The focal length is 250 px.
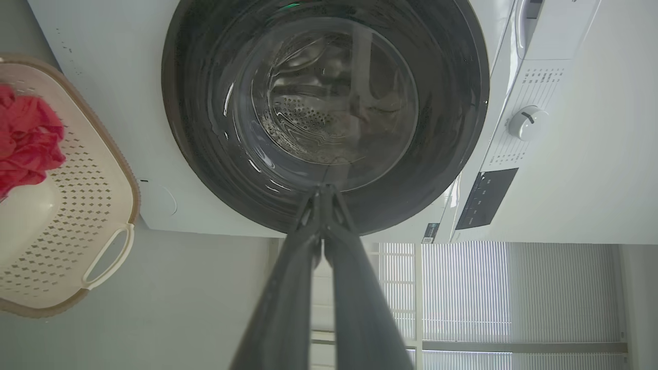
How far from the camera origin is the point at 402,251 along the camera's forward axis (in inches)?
75.55

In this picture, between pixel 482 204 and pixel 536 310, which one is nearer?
pixel 482 204

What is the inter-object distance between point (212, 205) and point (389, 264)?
1.667m

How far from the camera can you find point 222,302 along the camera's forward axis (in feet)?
3.557

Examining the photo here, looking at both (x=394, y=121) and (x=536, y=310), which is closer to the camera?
(x=394, y=121)

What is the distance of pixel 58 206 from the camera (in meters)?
0.423

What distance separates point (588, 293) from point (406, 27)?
98.65 inches

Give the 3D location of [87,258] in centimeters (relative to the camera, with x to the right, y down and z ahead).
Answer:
(-37.7, 12.8, 38.5)

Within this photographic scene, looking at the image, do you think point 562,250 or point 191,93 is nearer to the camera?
point 191,93

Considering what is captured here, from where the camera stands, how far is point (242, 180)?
46.6 centimetres

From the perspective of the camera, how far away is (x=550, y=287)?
1807 millimetres

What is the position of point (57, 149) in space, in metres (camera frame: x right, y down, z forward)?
(-0.401, -0.041, 0.360)

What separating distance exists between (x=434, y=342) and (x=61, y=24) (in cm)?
237.5

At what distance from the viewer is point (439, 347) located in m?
1.814

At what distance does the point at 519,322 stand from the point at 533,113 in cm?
209.9

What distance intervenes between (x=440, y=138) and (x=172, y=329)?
0.922 meters

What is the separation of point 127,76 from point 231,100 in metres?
0.168

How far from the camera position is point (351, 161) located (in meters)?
0.501

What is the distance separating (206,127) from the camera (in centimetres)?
41.1

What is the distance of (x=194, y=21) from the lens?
0.324 metres

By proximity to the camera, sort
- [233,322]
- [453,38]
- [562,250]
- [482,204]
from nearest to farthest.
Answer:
[453,38]
[482,204]
[233,322]
[562,250]

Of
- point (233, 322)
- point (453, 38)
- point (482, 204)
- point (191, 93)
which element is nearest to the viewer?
point (453, 38)

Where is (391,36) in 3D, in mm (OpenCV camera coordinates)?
(89, -196, 348)
